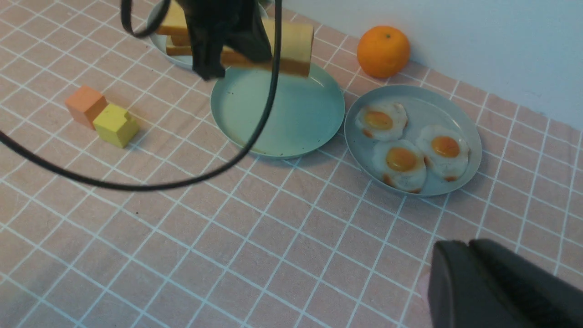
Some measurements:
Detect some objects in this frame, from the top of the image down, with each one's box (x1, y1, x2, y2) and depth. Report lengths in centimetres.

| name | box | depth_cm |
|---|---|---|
| orange fruit | [357, 26, 410, 78] | 60.9 |
| light green plate | [210, 64, 345, 159] | 59.3 |
| gray plate | [345, 85, 482, 197] | 61.7 |
| orange block | [65, 85, 108, 130] | 52.0 |
| fried egg | [355, 102, 408, 141] | 58.5 |
| yellow block | [93, 104, 139, 148] | 51.2 |
| fried egg | [416, 125, 470, 182] | 56.7 |
| fried egg | [373, 139, 426, 193] | 54.9 |

